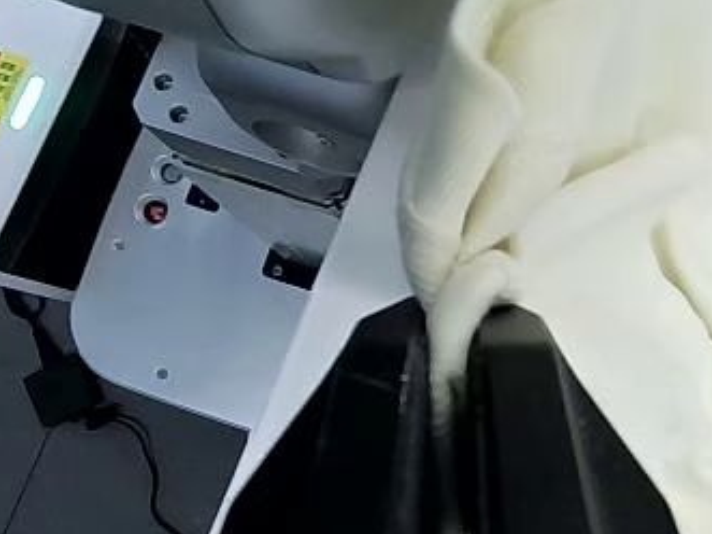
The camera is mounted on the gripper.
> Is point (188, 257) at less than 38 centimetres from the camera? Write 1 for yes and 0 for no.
0
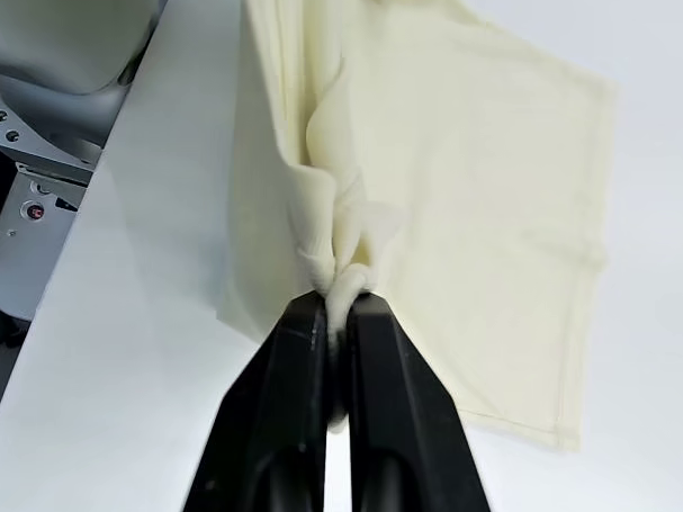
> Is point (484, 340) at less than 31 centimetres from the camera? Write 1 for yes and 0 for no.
1
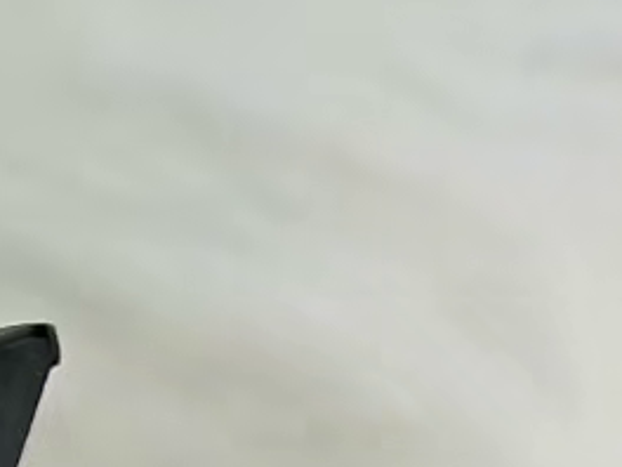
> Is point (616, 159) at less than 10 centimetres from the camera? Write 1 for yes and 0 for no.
0
